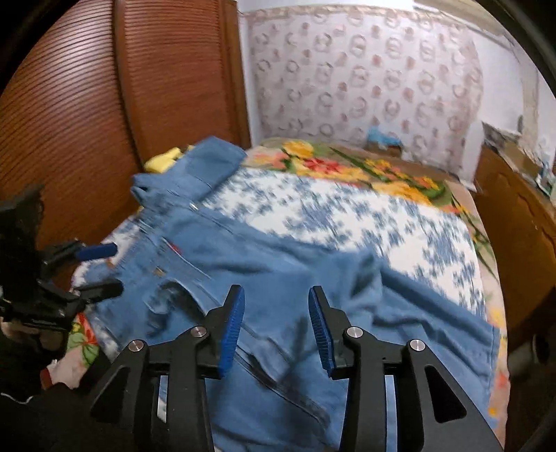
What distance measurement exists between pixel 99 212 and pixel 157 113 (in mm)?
505

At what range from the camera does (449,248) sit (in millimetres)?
286

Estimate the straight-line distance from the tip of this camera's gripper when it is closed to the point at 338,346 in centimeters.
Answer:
6.2

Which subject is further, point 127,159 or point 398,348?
point 127,159

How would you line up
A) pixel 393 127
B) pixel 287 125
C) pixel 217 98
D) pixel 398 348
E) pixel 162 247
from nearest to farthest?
pixel 398 348 < pixel 162 247 < pixel 217 98 < pixel 393 127 < pixel 287 125

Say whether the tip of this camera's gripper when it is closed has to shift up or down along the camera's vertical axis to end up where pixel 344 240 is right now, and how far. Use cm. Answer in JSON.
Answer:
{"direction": "up", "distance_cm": 3.4}

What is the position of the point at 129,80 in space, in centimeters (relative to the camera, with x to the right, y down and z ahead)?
(-59.2, -64.7, 56.5)

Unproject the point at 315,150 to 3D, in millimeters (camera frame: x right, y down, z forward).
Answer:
(255, -558, 1290)

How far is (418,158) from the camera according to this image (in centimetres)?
157.7

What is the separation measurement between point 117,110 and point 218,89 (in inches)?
25.73

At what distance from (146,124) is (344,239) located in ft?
3.051

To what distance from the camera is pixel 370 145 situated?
158.4cm

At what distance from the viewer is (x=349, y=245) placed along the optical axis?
1.020 ft

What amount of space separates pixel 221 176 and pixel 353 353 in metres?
0.455

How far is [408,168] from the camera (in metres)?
1.123

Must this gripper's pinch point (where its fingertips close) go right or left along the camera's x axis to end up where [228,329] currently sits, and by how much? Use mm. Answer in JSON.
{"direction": "left", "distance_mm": 20}

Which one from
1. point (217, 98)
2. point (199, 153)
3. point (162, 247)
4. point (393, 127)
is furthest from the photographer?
point (393, 127)

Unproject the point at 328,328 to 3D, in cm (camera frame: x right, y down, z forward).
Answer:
(2.2, 3.6, 8.2)

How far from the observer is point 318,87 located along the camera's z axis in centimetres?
164.7

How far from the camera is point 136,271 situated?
213mm

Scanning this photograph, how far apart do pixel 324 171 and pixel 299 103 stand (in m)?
1.219

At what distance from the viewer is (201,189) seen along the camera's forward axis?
0.415m

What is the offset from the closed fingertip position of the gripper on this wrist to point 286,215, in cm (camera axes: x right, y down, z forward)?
(1.9, -7.6, 24.4)

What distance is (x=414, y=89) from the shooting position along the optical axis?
1.234 m

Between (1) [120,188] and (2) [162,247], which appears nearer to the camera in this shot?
(2) [162,247]

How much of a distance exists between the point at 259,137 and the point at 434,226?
7.549 feet
